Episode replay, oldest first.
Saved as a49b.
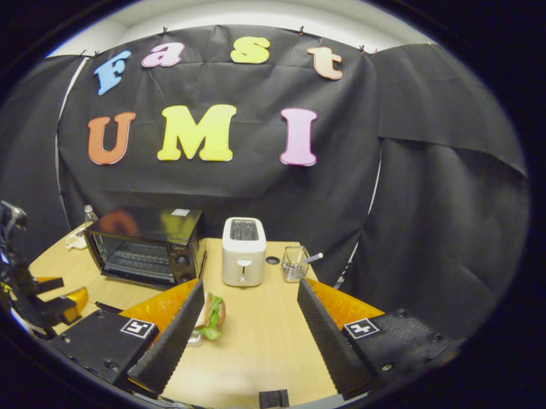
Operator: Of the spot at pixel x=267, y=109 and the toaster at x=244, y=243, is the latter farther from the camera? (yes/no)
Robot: No.
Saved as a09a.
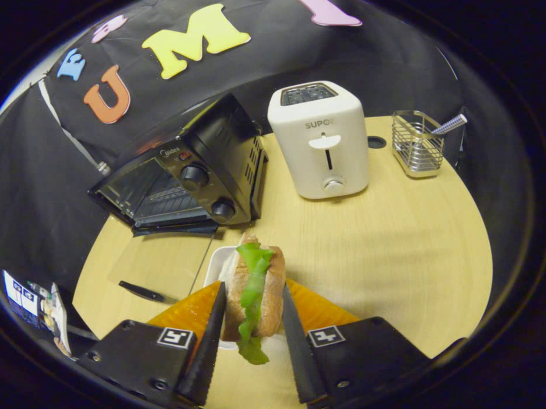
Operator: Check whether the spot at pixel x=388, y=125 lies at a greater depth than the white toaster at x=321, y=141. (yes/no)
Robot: Yes.
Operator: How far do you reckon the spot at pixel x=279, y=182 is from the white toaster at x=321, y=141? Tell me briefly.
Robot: It comes to 0.179 m.
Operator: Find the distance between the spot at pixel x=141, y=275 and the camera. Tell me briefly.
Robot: It's about 0.322 m away.
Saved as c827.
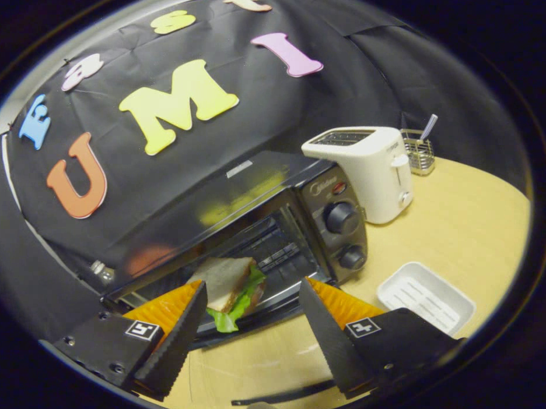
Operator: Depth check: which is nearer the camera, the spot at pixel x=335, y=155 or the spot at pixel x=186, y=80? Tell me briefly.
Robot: It looks like the spot at pixel x=335, y=155 is nearer.
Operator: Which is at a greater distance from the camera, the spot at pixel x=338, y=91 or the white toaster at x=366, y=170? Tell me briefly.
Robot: That's the spot at pixel x=338, y=91.
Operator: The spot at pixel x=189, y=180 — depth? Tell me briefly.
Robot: Roughly 0.537 m.
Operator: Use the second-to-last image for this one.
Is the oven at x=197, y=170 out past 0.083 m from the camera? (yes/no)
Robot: Yes.
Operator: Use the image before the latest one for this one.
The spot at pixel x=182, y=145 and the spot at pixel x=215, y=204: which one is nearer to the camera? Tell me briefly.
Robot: The nearer one is the spot at pixel x=182, y=145.
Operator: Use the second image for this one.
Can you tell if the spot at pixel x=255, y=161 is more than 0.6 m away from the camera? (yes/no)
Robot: No.
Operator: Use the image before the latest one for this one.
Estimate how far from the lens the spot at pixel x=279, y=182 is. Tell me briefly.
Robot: Approximately 0.388 m.
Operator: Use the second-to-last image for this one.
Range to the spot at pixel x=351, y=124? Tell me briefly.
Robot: It's about 0.197 m away.
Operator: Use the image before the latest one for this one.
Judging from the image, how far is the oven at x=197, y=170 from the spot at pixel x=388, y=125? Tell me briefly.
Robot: Around 0.518 m, point to point.
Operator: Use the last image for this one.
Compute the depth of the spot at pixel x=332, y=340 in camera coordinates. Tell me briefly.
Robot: Close to 0.073 m.
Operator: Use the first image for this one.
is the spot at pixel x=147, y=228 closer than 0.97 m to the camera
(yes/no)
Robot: Yes.
